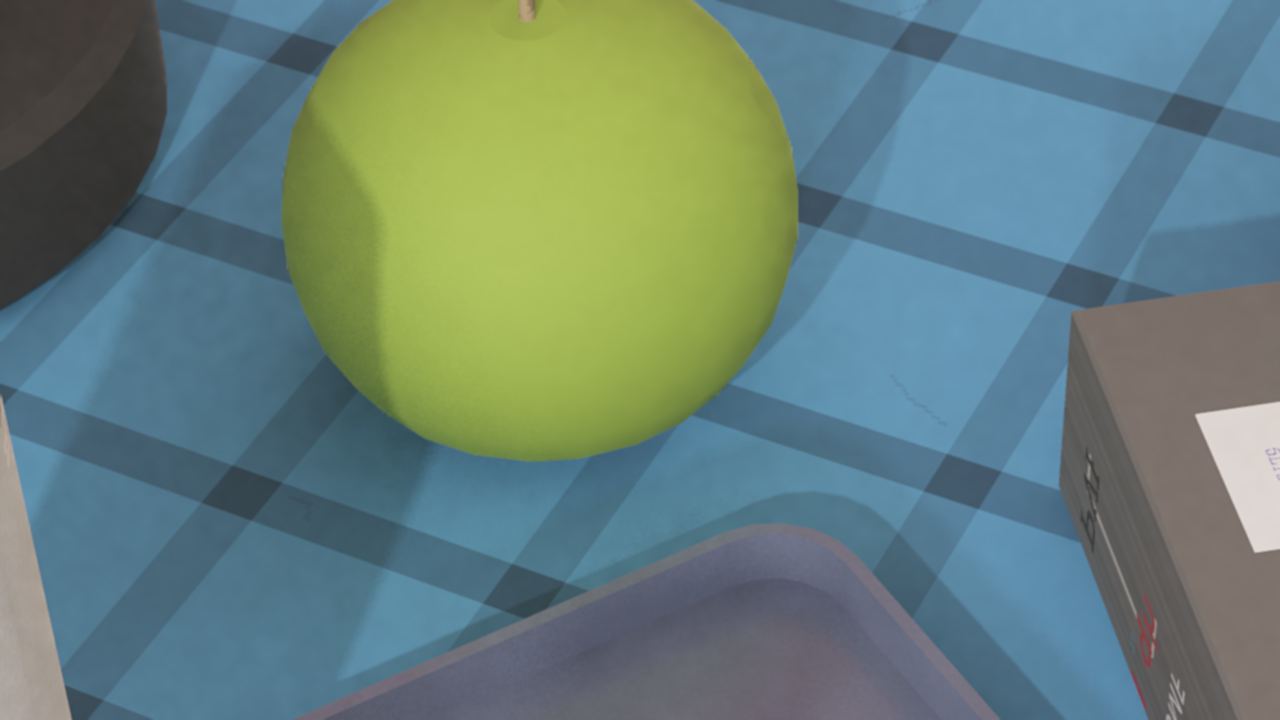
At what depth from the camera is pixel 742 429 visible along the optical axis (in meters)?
0.555

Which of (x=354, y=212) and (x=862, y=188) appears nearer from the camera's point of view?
(x=354, y=212)

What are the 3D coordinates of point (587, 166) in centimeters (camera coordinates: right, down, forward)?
(-0.8, -2.8, 50.0)

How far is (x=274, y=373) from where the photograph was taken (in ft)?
1.864

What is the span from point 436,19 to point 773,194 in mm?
58

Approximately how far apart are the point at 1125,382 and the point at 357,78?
0.124m

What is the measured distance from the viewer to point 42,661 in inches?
15.47

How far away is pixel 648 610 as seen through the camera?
20.38 inches

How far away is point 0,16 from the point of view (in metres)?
0.586

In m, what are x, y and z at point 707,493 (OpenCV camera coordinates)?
(0.011, 0.021, 0.544)

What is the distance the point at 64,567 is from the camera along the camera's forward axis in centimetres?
53.6

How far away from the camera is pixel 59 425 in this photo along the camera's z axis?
560 mm

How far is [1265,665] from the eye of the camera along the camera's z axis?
1.513ft

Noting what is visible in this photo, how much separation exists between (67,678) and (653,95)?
126mm

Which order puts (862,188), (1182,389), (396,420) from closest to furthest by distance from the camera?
(1182,389) → (396,420) → (862,188)

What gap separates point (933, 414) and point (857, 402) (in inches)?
0.50

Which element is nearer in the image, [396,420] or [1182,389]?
[1182,389]

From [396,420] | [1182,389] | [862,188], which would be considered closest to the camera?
[1182,389]

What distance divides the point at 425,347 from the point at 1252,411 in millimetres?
123

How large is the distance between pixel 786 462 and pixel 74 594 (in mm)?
115

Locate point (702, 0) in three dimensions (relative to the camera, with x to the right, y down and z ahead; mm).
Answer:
(12, -68, 641)

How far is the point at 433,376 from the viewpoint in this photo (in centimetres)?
51.2
